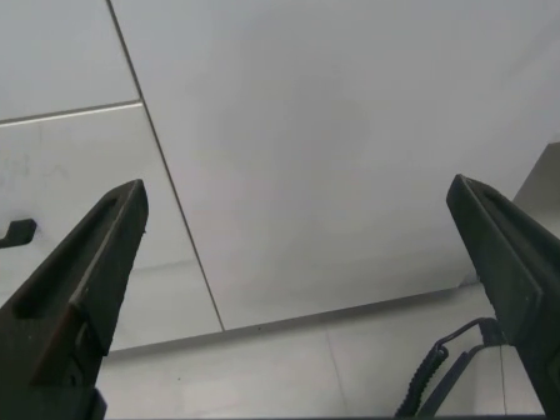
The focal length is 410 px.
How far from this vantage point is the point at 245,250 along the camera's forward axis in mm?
466

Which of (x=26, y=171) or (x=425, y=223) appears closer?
(x=26, y=171)

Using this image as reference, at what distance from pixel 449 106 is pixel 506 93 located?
51mm

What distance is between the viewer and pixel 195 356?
71.9 centimetres

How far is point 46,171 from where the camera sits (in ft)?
1.059

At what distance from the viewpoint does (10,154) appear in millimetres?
304

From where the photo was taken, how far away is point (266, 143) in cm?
34.5

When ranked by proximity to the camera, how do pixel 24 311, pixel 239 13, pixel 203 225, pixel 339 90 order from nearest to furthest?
pixel 24 311
pixel 239 13
pixel 339 90
pixel 203 225

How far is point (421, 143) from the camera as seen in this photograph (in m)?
0.384

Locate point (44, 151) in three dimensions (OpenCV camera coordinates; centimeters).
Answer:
(-18.0, -4.4, 30.7)

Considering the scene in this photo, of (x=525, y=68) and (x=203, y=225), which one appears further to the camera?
(x=203, y=225)

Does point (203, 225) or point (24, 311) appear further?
point (203, 225)

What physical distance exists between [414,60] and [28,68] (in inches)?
10.55

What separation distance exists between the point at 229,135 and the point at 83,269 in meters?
0.250

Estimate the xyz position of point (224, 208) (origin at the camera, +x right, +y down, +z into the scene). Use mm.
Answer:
(-54, -2, 400)

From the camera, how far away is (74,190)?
13.56 inches

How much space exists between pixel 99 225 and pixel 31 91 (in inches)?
8.59

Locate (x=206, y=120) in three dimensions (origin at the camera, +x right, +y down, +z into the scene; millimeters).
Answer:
(-56, -69, 315)

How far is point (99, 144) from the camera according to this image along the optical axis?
312 millimetres

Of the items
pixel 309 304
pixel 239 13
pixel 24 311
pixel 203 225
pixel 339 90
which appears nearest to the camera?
pixel 24 311

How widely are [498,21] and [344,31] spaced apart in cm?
11.6

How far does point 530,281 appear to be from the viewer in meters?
0.091

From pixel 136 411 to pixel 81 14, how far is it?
631 mm
